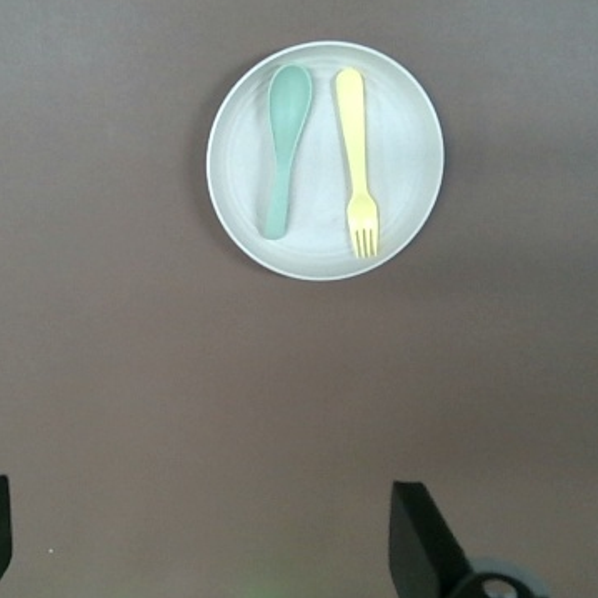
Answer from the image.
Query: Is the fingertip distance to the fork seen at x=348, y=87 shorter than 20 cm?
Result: No
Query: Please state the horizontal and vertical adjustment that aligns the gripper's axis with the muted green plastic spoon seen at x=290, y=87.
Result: It's 4.9 cm right and 18.1 cm up.
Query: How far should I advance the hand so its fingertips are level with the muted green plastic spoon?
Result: 37.9 cm ahead.
